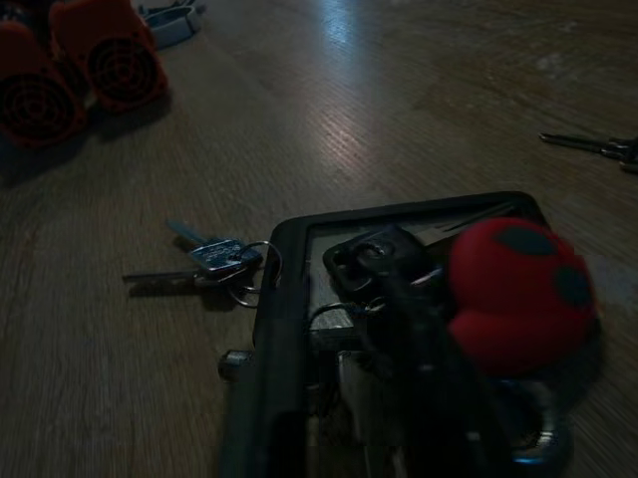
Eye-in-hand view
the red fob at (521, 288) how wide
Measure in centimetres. roughly 4.1 centimetres
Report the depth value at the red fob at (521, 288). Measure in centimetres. roughly 11.5 centimetres
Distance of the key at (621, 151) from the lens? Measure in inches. roughly 7.1 inches
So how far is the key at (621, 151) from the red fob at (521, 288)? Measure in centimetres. roughly 11.5 centimetres
